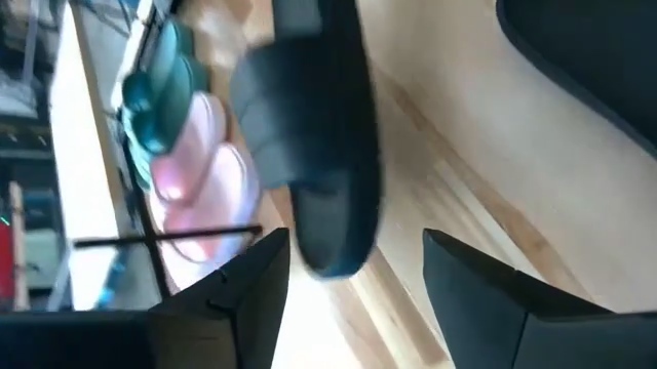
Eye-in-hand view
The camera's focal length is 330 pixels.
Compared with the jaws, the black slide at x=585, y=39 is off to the right.
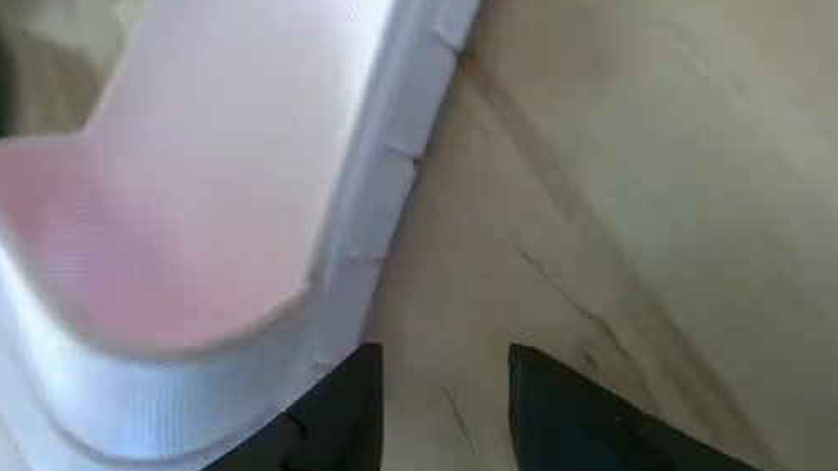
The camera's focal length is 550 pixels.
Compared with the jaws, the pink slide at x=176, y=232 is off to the left.
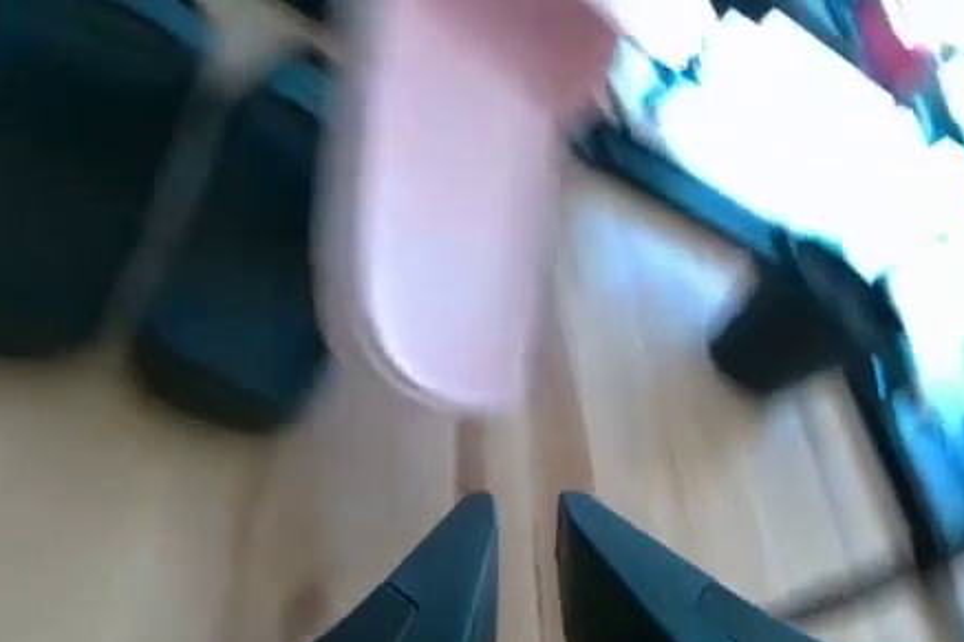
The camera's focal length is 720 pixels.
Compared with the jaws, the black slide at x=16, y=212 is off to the left.
